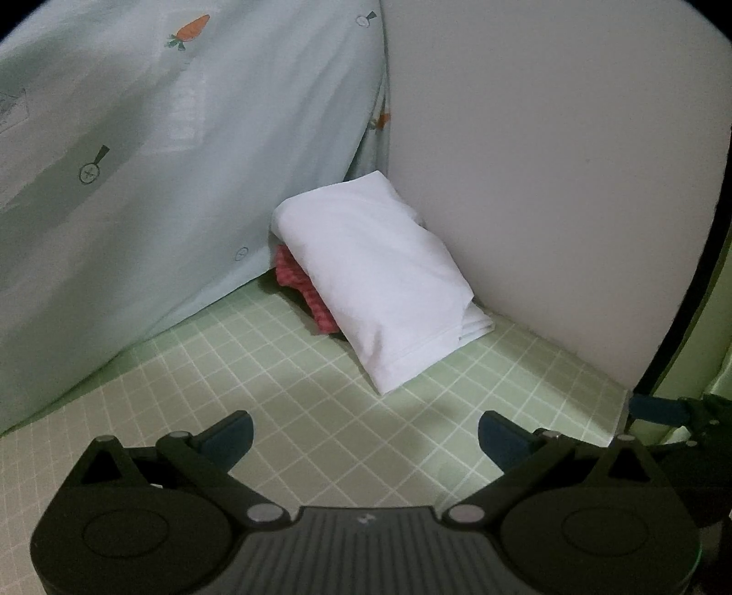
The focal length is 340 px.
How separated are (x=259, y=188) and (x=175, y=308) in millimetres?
220

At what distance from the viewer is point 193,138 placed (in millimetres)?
340

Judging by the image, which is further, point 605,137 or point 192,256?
point 192,256

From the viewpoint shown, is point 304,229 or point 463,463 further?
point 304,229

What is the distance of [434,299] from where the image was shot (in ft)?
1.515

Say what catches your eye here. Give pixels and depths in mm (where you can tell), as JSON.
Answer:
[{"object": "folded red checked cloth", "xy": [300, 289]}, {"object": "plain white wall", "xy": [549, 183], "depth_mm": 371}, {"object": "folded white garment", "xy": [375, 279], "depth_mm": 454}]

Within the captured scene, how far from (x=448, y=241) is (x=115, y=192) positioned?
0.493 metres

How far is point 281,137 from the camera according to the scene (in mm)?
429

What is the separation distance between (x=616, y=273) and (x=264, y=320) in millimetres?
518

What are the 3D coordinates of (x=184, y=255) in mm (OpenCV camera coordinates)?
(-254, -95, 423)

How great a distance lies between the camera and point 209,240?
17.43 inches

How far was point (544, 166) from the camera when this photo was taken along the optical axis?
0.364 metres

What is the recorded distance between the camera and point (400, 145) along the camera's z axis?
0.504 metres

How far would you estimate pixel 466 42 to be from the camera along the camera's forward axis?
0.334m

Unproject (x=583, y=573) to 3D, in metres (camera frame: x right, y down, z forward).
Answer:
(0.035, 0.041, 0.035)

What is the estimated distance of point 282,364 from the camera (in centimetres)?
44.2

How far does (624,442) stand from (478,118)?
0.462 meters

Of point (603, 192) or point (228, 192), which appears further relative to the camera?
point (228, 192)
